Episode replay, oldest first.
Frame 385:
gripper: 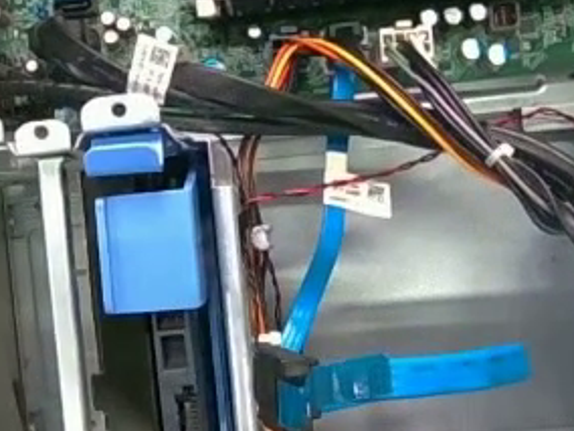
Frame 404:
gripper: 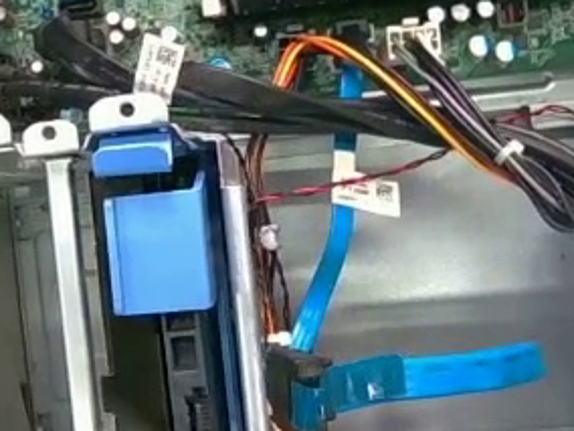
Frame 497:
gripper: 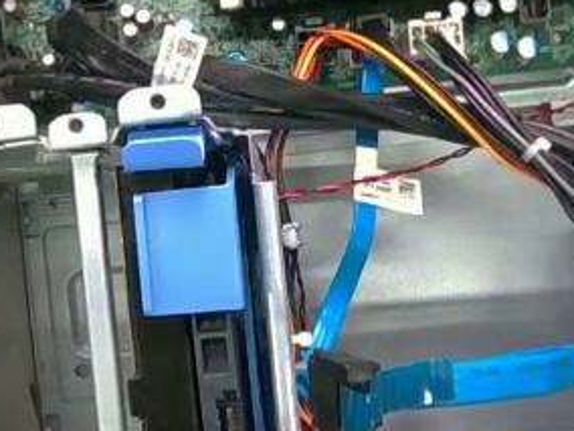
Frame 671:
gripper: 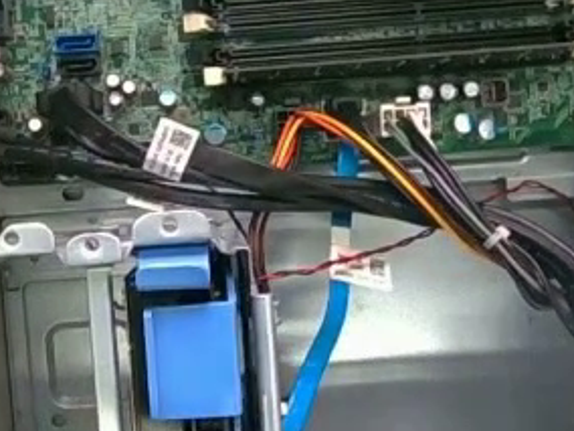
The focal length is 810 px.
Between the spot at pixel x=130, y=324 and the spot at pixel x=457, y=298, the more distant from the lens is the spot at pixel x=457, y=298.
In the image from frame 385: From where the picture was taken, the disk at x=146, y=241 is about 17.4 centimeters away.
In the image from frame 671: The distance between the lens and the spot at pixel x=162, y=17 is 31.5 centimeters.
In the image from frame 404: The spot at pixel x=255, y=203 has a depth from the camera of 25.4 centimeters.
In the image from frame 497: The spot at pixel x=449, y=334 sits 32.8 centimeters from the camera.
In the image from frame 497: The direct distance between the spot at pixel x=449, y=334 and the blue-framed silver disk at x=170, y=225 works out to 19.0 centimeters.
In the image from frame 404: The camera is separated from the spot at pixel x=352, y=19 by 30.4 centimeters.
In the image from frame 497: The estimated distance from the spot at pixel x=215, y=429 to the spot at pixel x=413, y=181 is 12.5 centimeters.
